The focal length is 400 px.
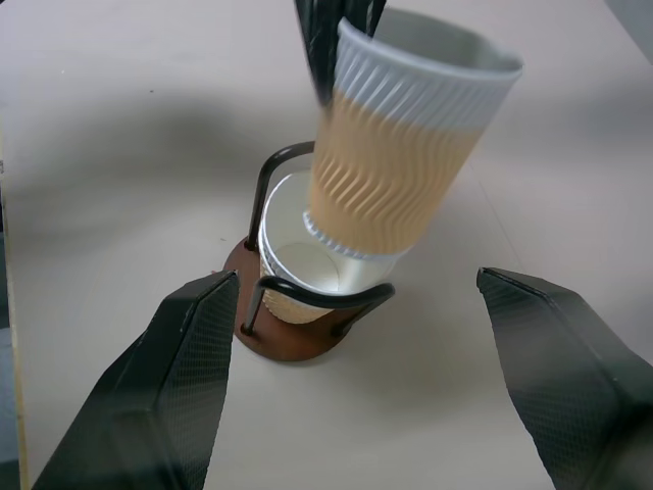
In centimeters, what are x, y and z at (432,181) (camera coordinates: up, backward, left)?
(2.2, -14.1, -3.9)

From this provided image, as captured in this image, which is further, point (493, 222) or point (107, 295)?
point (493, 222)

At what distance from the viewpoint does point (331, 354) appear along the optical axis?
277 mm

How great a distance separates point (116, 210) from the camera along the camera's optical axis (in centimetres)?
28.5

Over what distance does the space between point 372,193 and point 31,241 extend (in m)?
0.243

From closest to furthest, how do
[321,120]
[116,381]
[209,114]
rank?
[116,381], [321,120], [209,114]

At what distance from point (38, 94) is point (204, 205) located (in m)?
0.158

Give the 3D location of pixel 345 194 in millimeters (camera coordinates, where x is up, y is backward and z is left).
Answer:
(19, -150, -9)

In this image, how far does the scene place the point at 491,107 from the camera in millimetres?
125

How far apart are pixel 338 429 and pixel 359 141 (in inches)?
7.78

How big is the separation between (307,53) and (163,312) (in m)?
0.097

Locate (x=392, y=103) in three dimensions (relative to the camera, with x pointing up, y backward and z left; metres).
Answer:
(0.042, -0.119, -0.021)

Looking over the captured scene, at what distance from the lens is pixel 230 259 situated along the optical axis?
0.939ft

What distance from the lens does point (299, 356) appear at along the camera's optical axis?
26.8cm

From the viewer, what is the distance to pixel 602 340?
2.60 inches

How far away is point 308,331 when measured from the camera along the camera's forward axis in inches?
10.82

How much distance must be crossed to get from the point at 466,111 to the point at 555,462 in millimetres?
93

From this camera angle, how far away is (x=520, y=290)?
3.29 inches

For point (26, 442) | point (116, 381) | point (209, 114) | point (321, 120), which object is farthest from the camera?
point (209, 114)

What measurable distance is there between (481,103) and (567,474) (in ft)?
0.318

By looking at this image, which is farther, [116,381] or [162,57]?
[162,57]

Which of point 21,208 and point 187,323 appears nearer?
point 187,323

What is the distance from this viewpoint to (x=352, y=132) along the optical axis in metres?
0.132
